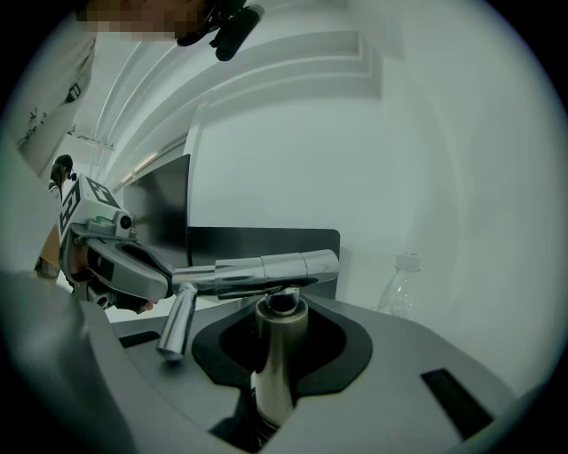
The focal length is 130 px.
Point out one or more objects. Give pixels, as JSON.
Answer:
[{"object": "short chrome tube", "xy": [177, 320]}]

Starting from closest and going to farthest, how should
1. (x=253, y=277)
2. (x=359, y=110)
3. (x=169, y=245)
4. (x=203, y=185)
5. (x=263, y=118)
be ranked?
1. (x=253, y=277)
2. (x=169, y=245)
3. (x=359, y=110)
4. (x=263, y=118)
5. (x=203, y=185)

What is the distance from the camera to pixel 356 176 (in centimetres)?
38.4

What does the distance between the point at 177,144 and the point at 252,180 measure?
106.1 cm

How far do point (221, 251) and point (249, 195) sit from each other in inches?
8.72

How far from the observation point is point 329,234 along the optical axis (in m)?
0.35

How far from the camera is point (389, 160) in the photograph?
35.4 cm

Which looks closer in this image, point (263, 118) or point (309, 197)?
point (309, 197)

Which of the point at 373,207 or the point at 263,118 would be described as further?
the point at 263,118

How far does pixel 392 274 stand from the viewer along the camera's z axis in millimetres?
344

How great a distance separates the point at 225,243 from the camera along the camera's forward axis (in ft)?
1.38

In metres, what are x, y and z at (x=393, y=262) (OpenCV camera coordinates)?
(0.341, 0.114, 0.346)

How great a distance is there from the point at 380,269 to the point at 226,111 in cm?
94.5

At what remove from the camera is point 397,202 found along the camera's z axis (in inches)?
13.70

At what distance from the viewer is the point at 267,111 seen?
1.532ft

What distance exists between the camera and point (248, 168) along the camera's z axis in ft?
1.57

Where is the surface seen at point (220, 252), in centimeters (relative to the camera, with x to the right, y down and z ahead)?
(-21.9, 9.1, 42.8)

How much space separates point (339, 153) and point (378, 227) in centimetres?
26.9
